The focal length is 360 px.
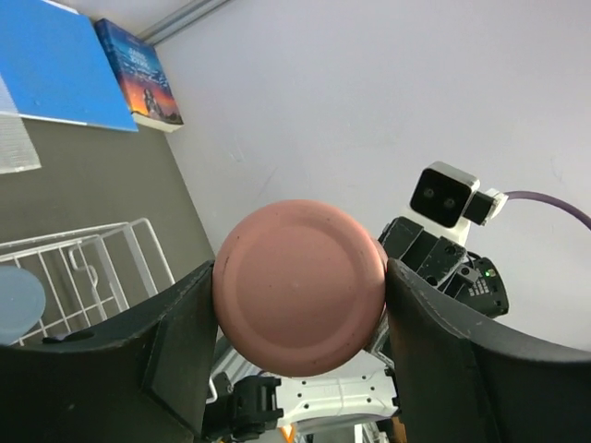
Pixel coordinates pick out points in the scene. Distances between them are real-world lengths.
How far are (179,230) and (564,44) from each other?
2.707 ft

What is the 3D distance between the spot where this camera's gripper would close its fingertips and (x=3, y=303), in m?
0.250

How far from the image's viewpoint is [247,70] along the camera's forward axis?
810mm

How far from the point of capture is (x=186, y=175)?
857 mm

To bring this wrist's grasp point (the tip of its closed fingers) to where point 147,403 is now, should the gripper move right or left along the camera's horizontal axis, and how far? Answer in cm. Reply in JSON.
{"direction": "left", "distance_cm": 3.3}

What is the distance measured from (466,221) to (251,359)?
0.773 ft

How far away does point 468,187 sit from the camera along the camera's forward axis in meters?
0.278

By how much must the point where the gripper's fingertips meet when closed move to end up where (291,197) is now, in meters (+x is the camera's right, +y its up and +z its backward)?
(-0.021, 0.076, -0.677)

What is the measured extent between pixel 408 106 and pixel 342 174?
0.642 ft

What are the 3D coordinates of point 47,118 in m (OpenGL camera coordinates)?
(-0.368, 0.151, -0.520)

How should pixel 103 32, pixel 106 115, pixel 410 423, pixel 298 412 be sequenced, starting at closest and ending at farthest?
pixel 410 423, pixel 298 412, pixel 106 115, pixel 103 32

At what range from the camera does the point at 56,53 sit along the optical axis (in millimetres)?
579

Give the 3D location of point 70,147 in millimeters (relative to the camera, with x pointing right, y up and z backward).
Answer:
(-357, 117, -556)

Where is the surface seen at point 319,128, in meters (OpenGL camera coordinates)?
(0.041, 0.205, -0.791)

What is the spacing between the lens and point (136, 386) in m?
0.070

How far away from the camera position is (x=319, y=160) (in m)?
0.800

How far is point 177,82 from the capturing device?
85.1 cm

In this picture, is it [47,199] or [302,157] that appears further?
[302,157]

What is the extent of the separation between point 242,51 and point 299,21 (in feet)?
0.465

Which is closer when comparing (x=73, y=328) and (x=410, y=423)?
(x=410, y=423)

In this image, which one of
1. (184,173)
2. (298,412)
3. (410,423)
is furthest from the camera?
(184,173)

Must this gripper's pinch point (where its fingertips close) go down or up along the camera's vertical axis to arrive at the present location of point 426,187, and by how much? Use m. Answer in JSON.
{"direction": "up", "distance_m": 0.047}

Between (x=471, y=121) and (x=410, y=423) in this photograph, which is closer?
(x=410, y=423)

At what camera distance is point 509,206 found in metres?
0.720

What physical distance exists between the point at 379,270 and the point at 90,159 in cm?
60.7

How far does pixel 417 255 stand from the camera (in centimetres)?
26.7

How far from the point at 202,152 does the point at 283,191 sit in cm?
22.0
